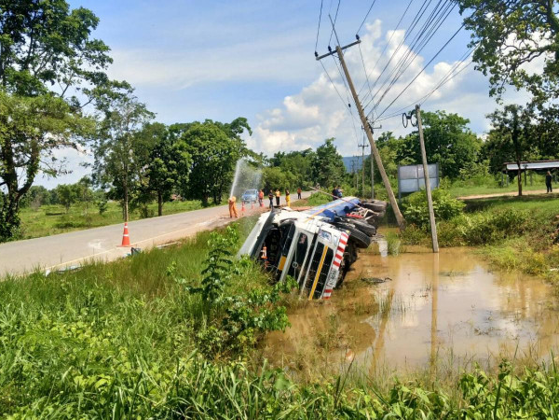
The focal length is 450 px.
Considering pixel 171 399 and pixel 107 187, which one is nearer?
pixel 171 399

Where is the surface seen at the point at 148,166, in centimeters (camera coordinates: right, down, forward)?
(-1118, -370, 3876)

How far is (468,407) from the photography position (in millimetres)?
3274

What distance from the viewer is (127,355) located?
464cm

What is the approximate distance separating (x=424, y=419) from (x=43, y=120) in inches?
833

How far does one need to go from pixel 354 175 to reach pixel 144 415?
6336 centimetres

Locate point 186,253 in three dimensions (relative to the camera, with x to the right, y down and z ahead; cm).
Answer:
(-217, 101, 1058)

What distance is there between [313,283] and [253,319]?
10.7 feet

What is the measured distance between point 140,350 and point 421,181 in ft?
76.9

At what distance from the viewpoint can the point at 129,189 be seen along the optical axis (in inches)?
1386

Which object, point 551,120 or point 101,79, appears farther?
point 101,79

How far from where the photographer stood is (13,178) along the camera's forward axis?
2247cm

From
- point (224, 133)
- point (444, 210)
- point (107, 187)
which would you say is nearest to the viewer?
point (444, 210)

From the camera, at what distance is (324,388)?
4053mm

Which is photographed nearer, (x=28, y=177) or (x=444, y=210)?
(x=444, y=210)

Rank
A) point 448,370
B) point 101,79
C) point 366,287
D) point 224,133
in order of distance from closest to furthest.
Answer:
point 448,370
point 366,287
point 101,79
point 224,133

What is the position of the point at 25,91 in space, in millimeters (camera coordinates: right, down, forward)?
(-12982, -6030, 23362)

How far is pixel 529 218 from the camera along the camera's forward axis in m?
16.0

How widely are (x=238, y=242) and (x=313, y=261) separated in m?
2.87

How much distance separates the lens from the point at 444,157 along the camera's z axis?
46.8 m

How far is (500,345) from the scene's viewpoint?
6608 mm

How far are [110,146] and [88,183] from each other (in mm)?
4495

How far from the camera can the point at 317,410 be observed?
336cm
